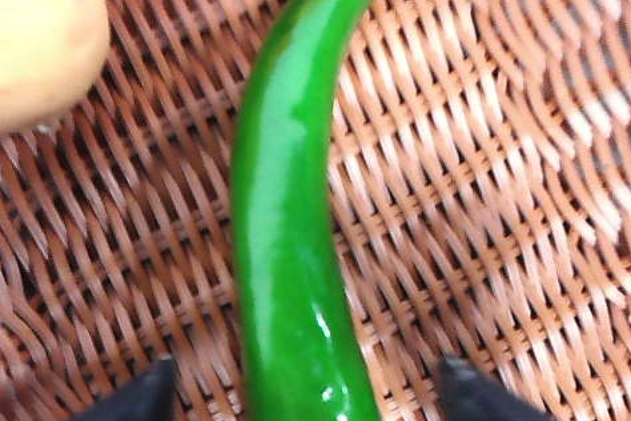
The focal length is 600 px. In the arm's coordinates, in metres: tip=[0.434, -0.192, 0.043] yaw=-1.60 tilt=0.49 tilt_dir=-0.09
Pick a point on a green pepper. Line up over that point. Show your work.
Green pepper: pixel (300, 320)
Going straight down, the gripper lands at: (308, 376)
Error right in the image: about -0.002 m
Error up in the image: about 0.012 m
Image right, in the arm's axes = (cos(yaw), sin(yaw)) = (cos(-1.60), sin(-1.60)) = (-0.029, -1.000)
Image up, in the arm's axes = (-sin(yaw), cos(yaw)) = (1.000, -0.029)
Move = error right * image right + error up * image up = -0.002 * (-0.029, -1.000) + 0.012 * (1.000, -0.029) = (0.012, 0.002) m
Target = tip + move = (0.434, -0.192) + (0.012, 0.002) = (0.446, -0.190) m
Distance to move = sqrt(0.012^2 + 0.002^2) = 0.012 m
Lined up already (within 0.02 m)? 0.012 < 0.02, so yes
